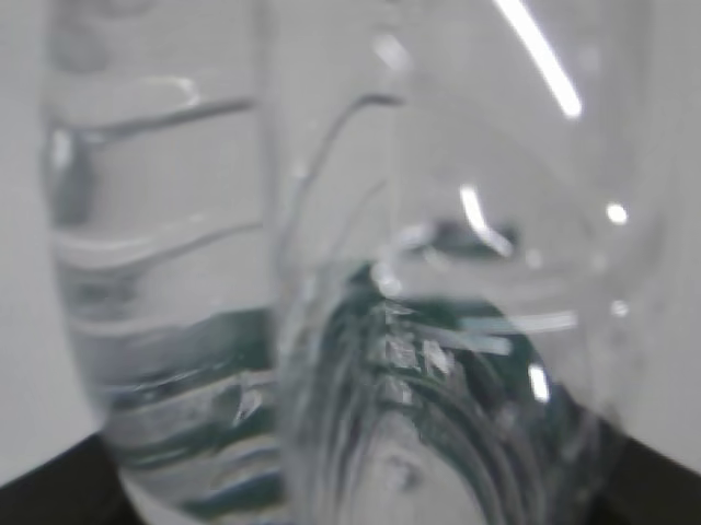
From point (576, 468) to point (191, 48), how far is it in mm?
316

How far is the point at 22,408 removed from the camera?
330 millimetres

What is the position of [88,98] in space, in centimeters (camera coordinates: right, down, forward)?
(-15.6, -8.5, 32.0)

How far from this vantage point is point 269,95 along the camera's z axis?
31.9cm

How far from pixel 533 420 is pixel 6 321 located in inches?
12.72

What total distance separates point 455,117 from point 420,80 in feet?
0.103

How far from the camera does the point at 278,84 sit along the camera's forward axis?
1.049 feet

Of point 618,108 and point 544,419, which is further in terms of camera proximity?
point 618,108

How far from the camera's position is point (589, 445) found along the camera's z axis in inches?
3.01

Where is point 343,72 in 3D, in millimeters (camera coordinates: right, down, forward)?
(-6, -102, 324)

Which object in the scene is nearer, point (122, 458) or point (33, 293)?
point (122, 458)

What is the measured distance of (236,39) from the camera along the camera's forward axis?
0.320 meters

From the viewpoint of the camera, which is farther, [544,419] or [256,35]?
[256,35]

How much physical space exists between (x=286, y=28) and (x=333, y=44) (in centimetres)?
2.9

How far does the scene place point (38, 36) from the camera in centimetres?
31.6

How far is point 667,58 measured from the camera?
1.102 ft

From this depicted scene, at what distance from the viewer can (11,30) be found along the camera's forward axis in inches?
11.78
